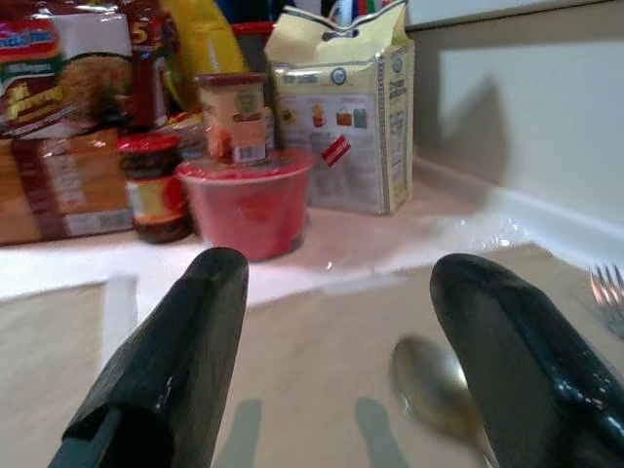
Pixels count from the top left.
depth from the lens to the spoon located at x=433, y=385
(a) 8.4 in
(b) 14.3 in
a
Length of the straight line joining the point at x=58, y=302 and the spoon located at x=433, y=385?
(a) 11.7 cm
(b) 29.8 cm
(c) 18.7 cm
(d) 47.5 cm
b
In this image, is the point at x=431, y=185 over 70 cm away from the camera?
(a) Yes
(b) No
b
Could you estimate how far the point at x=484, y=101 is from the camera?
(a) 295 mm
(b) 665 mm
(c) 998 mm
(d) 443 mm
d
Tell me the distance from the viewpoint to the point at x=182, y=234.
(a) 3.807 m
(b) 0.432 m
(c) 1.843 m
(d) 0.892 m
b
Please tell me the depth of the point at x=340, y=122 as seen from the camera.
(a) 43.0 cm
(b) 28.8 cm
a
